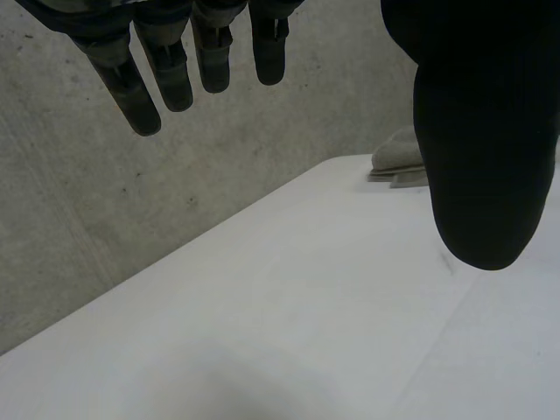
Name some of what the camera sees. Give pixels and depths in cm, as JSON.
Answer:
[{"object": "concrete wall", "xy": [105, 219], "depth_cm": 61.7}]

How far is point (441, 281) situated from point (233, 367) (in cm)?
22.4

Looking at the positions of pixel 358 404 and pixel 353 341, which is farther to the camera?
pixel 353 341

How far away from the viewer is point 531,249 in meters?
0.344

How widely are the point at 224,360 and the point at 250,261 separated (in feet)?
0.664

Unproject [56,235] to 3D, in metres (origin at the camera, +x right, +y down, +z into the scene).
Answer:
(-0.375, 0.038, 0.570)

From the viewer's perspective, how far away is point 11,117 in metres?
0.522

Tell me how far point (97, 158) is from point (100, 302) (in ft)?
0.821

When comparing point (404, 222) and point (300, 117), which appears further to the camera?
point (300, 117)

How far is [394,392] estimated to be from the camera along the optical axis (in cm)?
25.2

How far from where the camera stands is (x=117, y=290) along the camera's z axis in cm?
61.3

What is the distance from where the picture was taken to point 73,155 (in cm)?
57.9

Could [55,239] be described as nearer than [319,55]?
Yes

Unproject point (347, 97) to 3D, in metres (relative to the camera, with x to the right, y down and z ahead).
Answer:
(0.202, -0.349, 1.035)

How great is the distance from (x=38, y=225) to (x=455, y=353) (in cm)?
60.9

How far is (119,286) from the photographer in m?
0.623

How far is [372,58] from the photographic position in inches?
43.30

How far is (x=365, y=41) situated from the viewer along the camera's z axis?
1075 mm
